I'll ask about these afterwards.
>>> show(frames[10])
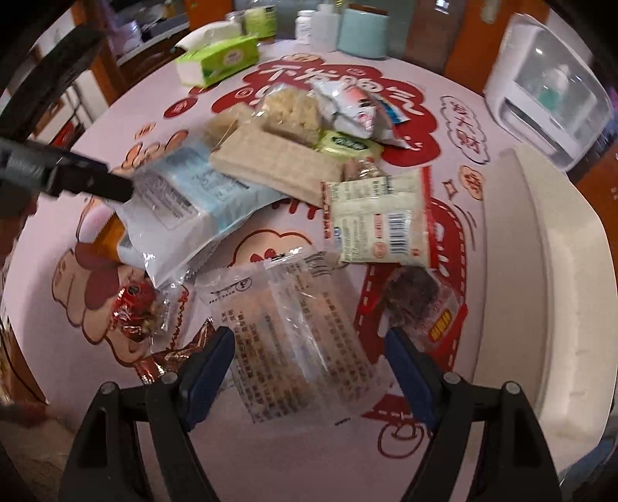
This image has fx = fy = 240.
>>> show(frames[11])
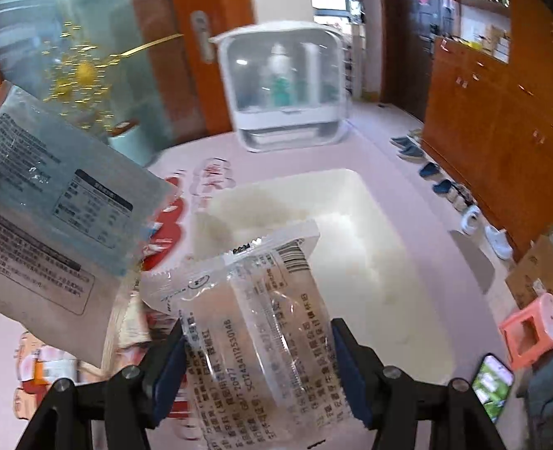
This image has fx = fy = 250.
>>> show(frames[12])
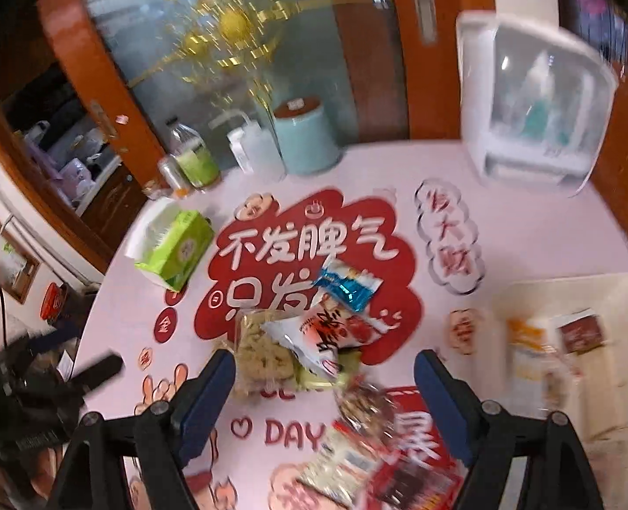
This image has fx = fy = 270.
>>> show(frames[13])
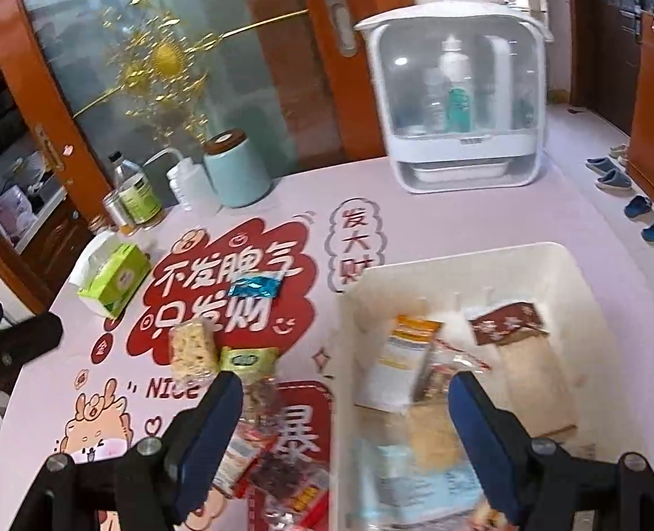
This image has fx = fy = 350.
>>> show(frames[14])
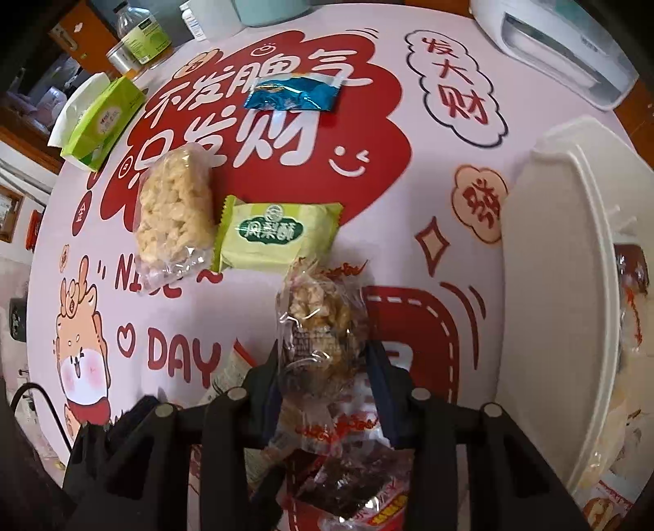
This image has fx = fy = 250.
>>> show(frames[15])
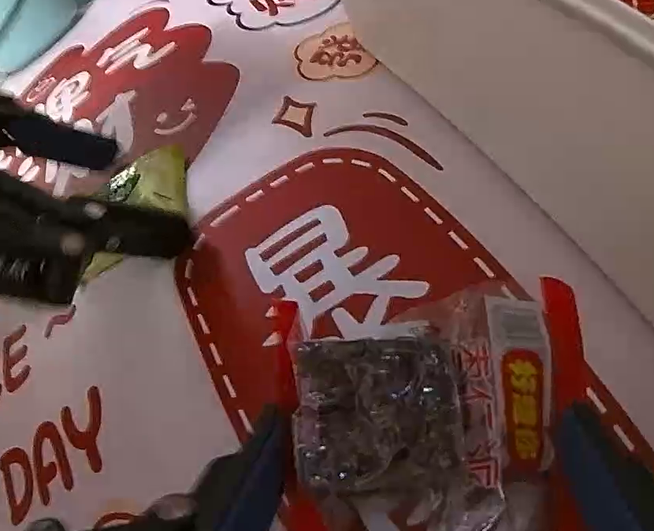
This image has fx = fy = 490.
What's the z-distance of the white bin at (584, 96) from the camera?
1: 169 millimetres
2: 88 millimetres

2: 88 millimetres

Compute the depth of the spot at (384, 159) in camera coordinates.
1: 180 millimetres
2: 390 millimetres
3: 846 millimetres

1: 180 millimetres

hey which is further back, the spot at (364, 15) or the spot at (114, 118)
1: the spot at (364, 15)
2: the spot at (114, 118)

2: the spot at (114, 118)

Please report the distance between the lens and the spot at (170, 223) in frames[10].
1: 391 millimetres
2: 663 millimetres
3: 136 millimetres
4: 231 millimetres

3: 136 millimetres

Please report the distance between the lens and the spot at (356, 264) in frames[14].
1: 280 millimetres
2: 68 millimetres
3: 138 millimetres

3: 138 millimetres

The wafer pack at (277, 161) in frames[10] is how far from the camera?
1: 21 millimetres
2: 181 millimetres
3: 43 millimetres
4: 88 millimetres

2: 181 millimetres

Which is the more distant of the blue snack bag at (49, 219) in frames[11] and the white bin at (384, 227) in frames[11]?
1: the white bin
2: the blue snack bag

1: the white bin

